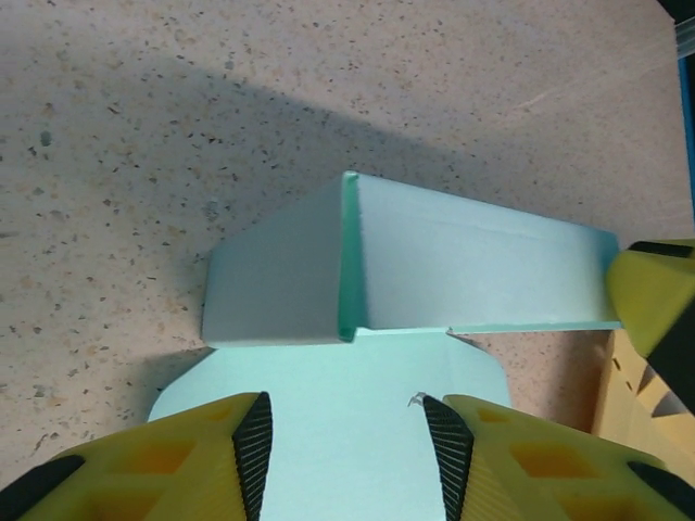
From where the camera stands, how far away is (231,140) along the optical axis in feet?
0.64

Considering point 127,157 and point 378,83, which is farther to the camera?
point 378,83

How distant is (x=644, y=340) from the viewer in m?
0.15

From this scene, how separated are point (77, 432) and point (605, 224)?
44.6 centimetres

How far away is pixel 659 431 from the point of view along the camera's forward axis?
414mm

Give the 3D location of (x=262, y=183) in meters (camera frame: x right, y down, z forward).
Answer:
(-0.041, -0.036, 0.201)

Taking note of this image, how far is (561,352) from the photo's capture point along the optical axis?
33.8 centimetres

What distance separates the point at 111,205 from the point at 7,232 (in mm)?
34

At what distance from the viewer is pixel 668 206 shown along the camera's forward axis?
1.696 ft

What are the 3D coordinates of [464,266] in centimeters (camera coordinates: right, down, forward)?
(3.4, 0.2, 12.2)

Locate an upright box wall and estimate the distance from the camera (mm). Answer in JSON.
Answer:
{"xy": [467, 266], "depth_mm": 123}

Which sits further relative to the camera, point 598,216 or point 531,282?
point 598,216

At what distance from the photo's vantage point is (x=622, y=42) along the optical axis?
0.49m

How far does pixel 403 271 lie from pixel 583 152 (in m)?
0.38

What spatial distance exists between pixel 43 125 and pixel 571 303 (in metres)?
0.20

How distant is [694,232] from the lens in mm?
562

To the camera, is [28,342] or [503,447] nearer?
[503,447]

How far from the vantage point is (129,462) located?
0.205 feet
